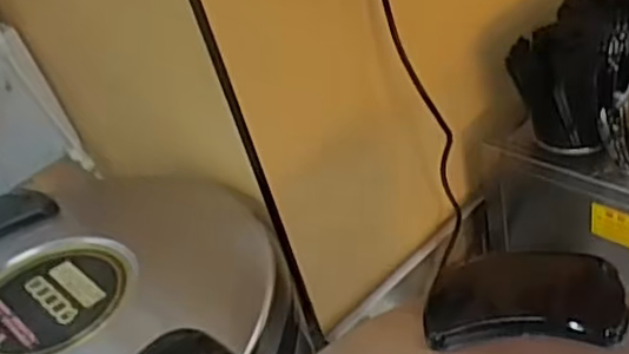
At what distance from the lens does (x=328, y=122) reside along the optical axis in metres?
0.850

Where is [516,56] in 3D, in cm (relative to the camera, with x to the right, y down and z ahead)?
(24.0, -14.5, 89.8)

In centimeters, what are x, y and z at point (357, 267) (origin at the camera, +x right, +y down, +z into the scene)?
(5.4, 11.2, 94.7)

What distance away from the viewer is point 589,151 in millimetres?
934

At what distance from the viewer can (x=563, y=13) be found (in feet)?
3.168

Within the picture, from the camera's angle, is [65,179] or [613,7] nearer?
[613,7]

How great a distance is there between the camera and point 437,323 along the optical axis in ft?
1.958

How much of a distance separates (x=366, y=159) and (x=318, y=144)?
0.080 meters

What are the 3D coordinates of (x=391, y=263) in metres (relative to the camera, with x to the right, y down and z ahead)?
(0.101, 0.113, 0.991)

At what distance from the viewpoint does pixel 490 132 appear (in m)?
1.040

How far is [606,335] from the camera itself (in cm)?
54.7

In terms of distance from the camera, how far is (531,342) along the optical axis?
0.655 m

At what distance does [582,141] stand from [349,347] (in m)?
0.456

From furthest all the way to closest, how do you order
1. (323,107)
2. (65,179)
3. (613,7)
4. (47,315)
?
(65,179) → (613,7) → (323,107) → (47,315)

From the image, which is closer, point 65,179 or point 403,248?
point 403,248

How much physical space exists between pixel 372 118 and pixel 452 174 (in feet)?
0.660

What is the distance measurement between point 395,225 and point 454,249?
14.1cm

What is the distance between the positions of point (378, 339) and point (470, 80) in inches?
19.15

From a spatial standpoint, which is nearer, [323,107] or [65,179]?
[323,107]

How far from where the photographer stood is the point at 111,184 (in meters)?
1.119

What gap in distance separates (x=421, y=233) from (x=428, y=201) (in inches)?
1.76

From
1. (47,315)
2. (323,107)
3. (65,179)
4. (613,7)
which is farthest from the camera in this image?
(65,179)

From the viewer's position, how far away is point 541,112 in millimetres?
911
